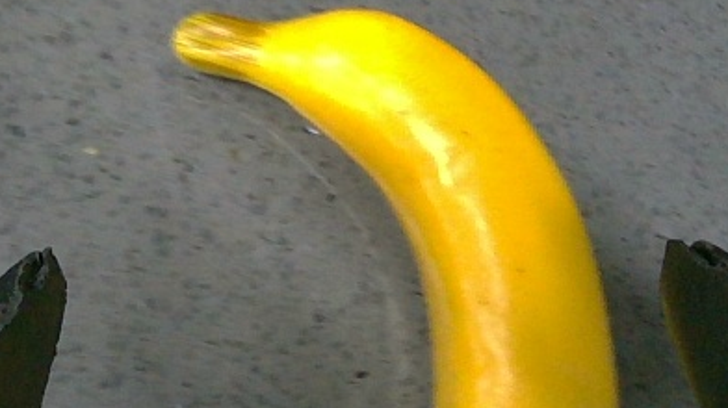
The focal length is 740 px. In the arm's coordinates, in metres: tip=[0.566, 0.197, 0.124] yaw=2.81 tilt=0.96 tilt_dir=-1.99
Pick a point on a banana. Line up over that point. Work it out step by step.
Banana: pixel (485, 236)
Where the gripper would land: (265, 338)
Gap right in the picture ≈ 0.043 m
Gap up in the picture ≈ 0.018 m
Picture right, in the arm's axes = (cos(yaw), sin(yaw)) = (cos(2.81), sin(2.81)) = (-0.946, 0.326)
Picture up, in the arm's axes = (-sin(yaw), cos(yaw)) = (-0.326, -0.946)
Move = gap right × picture right + gap up × picture up = 0.043 × (-0.946, 0.326) + 0.018 × (-0.326, -0.946) = (-0.047, -0.003) m
Target = tip + move = (0.566, 0.197) + (-0.047, -0.003) = (0.519, 0.194) m
Distance to move = √((-0.047)² + (-0.003)²) = 0.047 m
Already lined up (within 0.02 m)? 0.047 ≥ 0.02, so no
